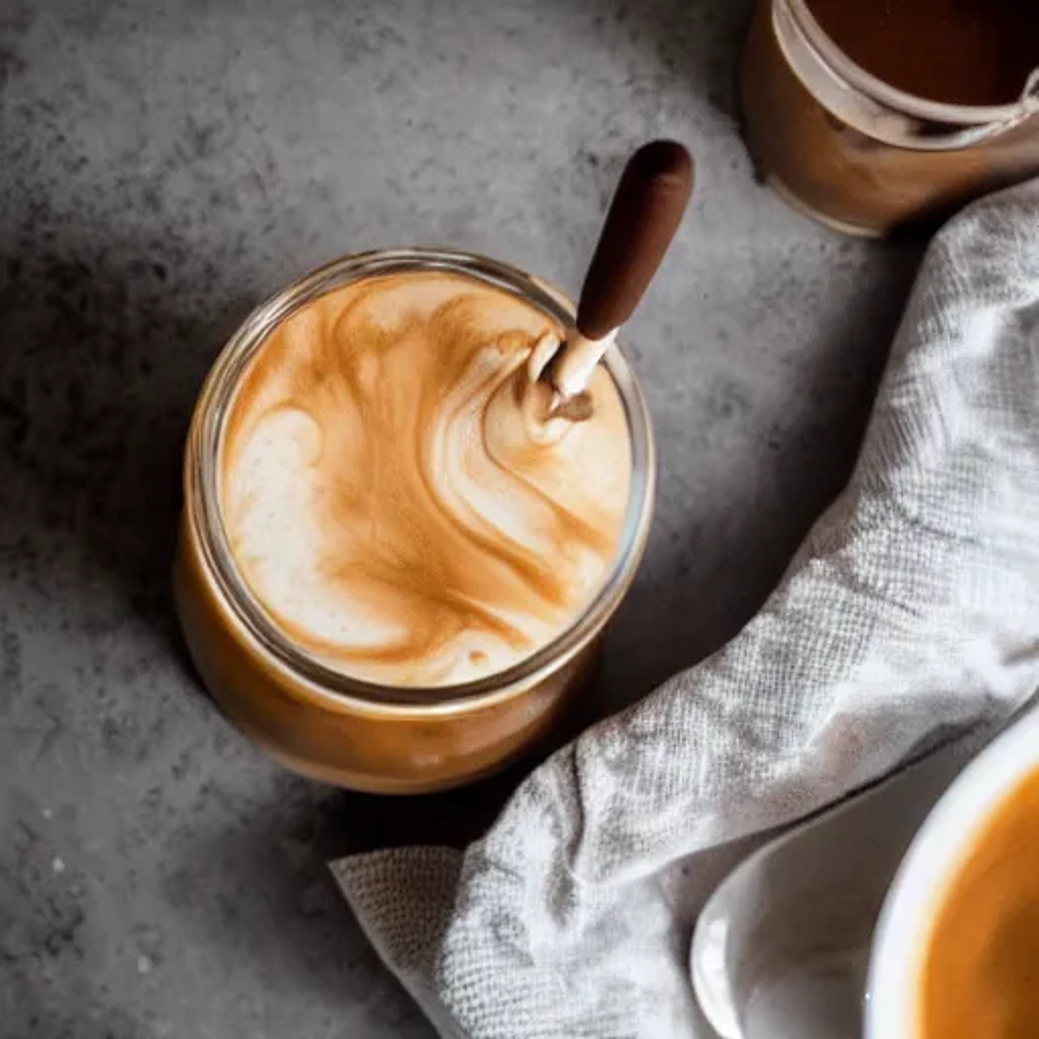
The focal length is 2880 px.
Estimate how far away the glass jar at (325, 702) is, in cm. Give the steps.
Opposite edges: (406, 248), (406, 796)
True size: about 8.7 cm
Apparent size = 796 - 248 = 548 px
Distance = focal length * true size / apparent size = 2880 * 8.7 / 548 = 45.7 cm
